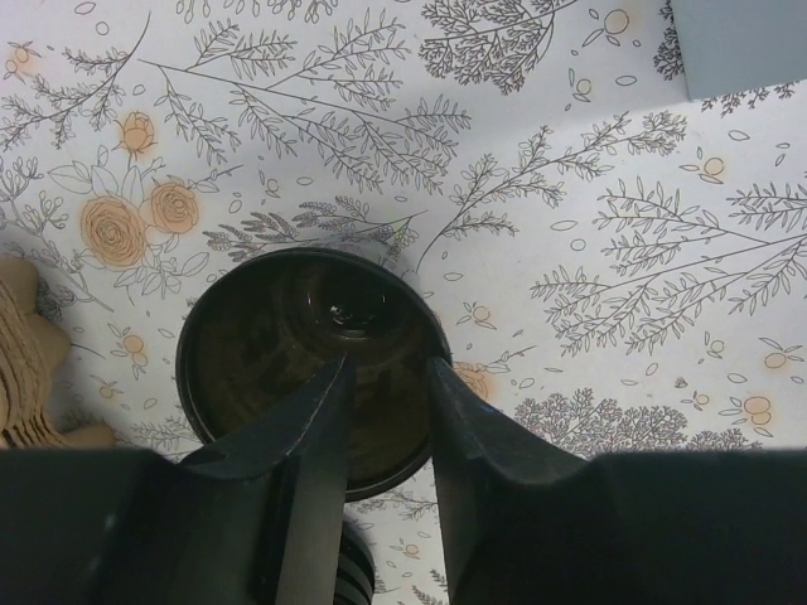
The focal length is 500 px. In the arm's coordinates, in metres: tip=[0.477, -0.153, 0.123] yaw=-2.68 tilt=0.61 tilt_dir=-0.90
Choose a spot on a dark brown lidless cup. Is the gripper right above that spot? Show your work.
Dark brown lidless cup: pixel (298, 308)
Going straight down, the gripper lands at: (421, 286)
Error right in the picture ≈ -0.053 m
Error up in the picture ≈ -0.004 m
Picture right, in the arm's axes = (cos(yaw), sin(yaw)) = (cos(-2.68), sin(-2.68)) = (-0.895, -0.445)
Picture up, in the arm's axes = (-sin(yaw), cos(yaw)) = (0.445, -0.895)
Move = error right × picture right + error up × picture up = -0.053 × (-0.895, -0.445) + (-0.004) × (0.445, -0.895) = (0.046, 0.027) m
Target = tip + move = (0.477, -0.153) + (0.046, 0.027) = (0.523, -0.126) m
Length of the move = √(0.046² + 0.027²) = 0.053 m
Lined up (within 0.02 m)? 0.053 ≥ 0.02, so no
